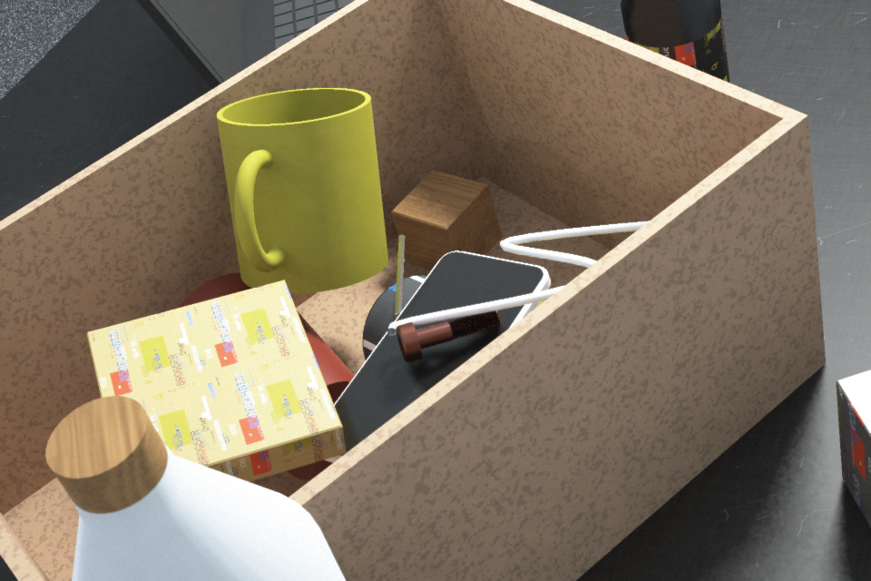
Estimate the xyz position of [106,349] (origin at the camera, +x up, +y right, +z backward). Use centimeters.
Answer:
(-3.0, -16.4, -66.5)

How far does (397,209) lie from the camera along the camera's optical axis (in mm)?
851

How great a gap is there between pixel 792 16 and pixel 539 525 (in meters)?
0.517

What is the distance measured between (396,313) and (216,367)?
10.9 centimetres

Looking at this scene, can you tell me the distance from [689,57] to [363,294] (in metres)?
0.255

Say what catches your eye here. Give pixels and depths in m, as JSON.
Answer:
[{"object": "mug", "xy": [304, 188], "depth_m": 0.725}]

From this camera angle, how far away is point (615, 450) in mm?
645

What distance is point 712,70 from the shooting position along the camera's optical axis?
84.1 centimetres

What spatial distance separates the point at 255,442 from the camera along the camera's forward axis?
61.8 centimetres

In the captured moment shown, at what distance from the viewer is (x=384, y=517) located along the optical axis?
560mm

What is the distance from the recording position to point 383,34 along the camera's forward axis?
82.5cm

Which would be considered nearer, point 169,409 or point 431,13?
point 169,409

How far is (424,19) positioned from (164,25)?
24.5 centimetres

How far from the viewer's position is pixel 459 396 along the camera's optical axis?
55.6cm

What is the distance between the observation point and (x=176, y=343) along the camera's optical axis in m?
0.666

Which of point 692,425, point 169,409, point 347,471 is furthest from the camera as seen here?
point 692,425

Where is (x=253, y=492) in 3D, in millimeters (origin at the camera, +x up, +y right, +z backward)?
(-63, -57, -418)

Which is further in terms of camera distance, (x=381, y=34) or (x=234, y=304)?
(x=381, y=34)
